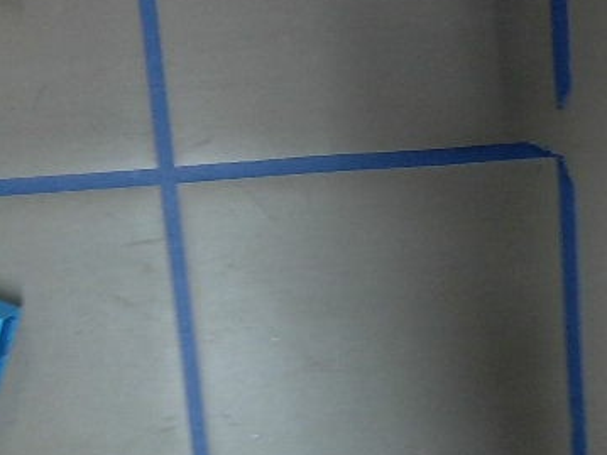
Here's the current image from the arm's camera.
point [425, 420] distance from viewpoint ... 49 cm
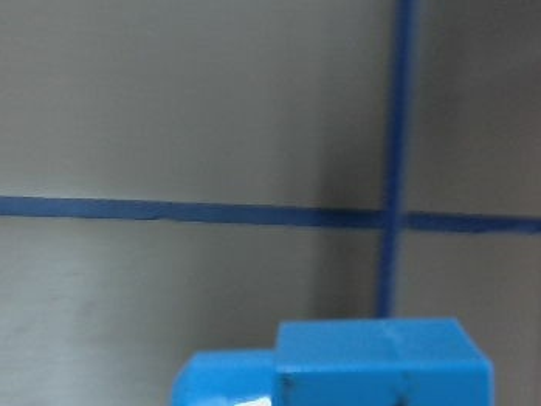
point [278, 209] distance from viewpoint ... 37 cm
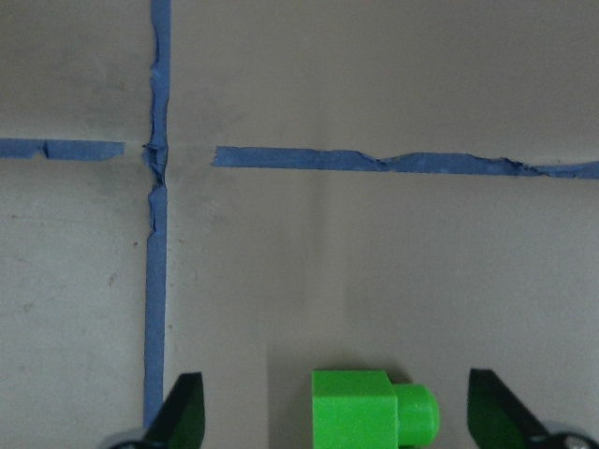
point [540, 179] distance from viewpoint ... 22 cm
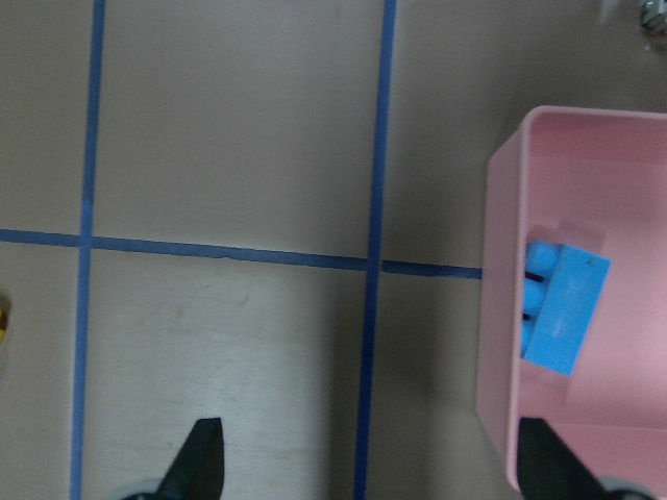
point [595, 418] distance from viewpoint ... 40 cm
